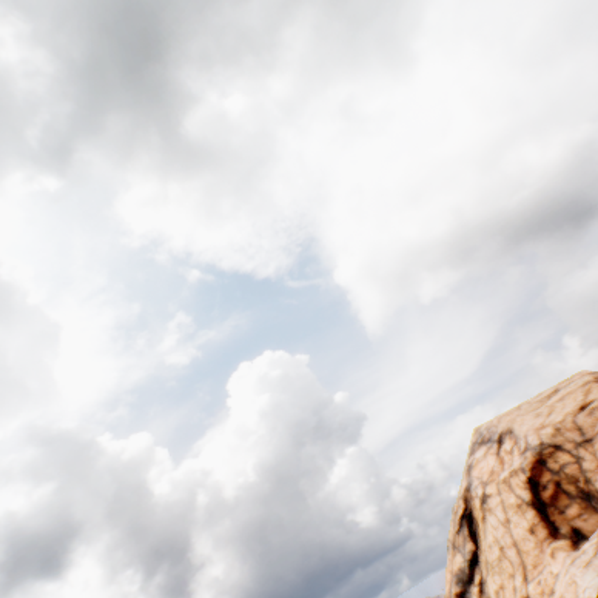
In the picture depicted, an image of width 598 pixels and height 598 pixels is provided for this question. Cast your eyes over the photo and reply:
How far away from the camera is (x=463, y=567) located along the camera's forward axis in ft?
52.2

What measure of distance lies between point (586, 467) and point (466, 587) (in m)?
6.09

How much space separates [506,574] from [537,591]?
1.54 meters

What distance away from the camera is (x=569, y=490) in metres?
12.7

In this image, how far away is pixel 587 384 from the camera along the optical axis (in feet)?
49.5

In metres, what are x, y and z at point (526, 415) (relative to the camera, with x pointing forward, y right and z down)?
(15.65, 7.13, 3.72)

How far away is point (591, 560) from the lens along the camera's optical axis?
410 inches

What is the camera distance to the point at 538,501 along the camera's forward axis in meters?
13.2

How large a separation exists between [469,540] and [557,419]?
5.19 m

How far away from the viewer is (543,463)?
13.5 m

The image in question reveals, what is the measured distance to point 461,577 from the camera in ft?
52.0

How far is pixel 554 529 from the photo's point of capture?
12.7 m

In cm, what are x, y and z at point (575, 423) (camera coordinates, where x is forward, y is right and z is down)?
(1346, 743, 339)

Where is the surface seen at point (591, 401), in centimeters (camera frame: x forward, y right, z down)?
(1382, 804, 288)

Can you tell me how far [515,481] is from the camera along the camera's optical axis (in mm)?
13864
